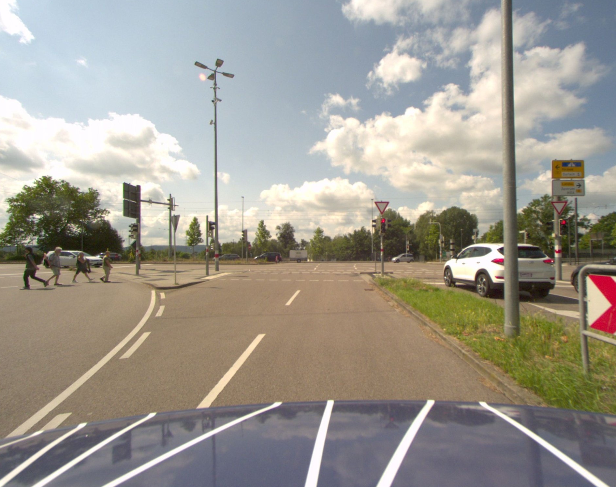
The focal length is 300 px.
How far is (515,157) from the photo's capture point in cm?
407

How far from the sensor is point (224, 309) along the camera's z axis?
8.62 metres

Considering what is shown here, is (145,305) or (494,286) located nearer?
(494,286)

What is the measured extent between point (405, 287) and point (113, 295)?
1070cm

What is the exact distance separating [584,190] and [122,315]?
20.3 meters

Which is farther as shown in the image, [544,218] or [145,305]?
[544,218]

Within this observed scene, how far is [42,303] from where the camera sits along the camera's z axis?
1024cm

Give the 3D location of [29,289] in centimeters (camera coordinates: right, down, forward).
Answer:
(-1161, 196, 1339)

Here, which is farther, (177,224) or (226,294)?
(177,224)

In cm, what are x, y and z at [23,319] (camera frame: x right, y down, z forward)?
(-714, 194, 805)

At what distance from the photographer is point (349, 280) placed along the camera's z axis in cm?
1250

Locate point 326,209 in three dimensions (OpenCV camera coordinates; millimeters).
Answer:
(2460, -4144, 36989)

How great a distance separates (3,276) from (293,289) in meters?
18.9

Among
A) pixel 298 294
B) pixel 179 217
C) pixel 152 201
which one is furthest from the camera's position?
pixel 152 201

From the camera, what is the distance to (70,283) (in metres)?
16.1

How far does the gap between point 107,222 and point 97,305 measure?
54.5 m

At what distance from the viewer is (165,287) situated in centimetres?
1303

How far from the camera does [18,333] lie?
22.1ft

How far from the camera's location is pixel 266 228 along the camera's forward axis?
58821 millimetres

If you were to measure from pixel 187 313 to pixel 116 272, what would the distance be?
16.5m

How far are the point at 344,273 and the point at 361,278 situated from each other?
8.36 feet

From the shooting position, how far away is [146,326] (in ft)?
22.8

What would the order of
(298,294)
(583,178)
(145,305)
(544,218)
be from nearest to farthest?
1. (145,305)
2. (298,294)
3. (583,178)
4. (544,218)
